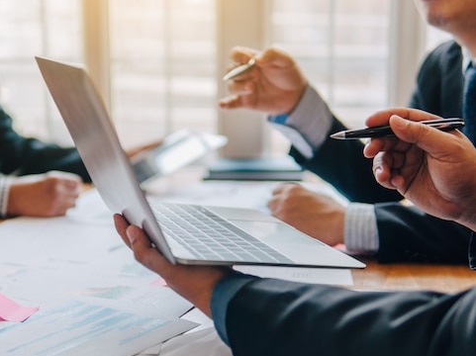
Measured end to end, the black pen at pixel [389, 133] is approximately 5 inches.
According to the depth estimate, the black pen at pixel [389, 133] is 39 inches from the camera.
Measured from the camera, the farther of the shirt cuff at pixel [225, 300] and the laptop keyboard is the laptop keyboard.
